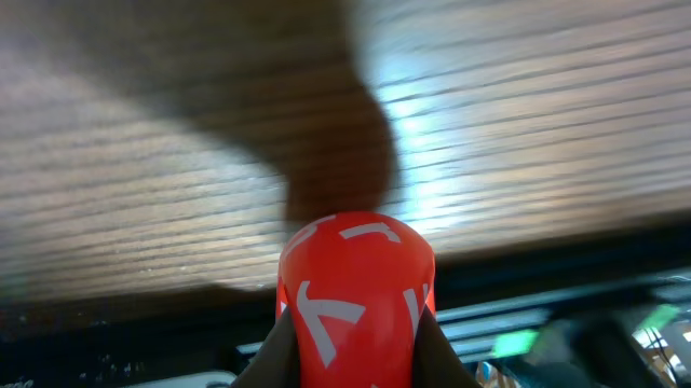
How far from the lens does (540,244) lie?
0.459 ft

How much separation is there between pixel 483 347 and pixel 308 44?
153 mm

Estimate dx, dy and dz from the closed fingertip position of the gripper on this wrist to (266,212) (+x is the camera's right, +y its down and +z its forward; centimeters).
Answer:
(-2.5, -2.8, 1.6)

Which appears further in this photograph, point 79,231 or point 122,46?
point 79,231

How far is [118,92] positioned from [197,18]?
26 millimetres

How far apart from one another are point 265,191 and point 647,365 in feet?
0.516

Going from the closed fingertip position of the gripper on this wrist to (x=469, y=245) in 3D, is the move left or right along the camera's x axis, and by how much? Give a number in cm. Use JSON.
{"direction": "right", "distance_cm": 4.7}

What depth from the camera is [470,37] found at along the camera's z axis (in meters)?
0.079

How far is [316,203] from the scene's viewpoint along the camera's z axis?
0.111 m

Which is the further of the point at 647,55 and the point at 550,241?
the point at 550,241

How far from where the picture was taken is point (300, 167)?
0.100 metres

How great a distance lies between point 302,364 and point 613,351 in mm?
137

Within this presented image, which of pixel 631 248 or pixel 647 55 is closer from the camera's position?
pixel 647 55

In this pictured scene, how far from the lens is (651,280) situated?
134 mm

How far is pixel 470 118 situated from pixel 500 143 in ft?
0.049

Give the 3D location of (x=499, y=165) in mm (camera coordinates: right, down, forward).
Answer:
(46, -9, 108)

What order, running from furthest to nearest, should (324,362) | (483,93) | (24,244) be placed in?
(24,244) → (483,93) → (324,362)

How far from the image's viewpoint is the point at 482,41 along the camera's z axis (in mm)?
80

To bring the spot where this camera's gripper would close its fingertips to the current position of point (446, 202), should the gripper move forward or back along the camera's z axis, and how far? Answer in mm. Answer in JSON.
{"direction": "forward", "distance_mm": 21}

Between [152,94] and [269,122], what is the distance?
0.027 metres

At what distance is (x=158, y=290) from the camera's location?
0.443ft

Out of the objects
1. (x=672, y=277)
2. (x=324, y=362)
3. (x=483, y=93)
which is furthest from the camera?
(x=672, y=277)

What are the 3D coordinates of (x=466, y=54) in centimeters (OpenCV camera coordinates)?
(2.8, -3.3, 8.1)

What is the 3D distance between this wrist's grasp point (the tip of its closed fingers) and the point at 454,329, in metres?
0.070

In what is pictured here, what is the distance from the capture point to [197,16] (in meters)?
0.070

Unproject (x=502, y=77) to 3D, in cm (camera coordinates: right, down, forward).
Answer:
(3.8, -2.9, 8.7)

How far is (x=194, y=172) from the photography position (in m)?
0.097
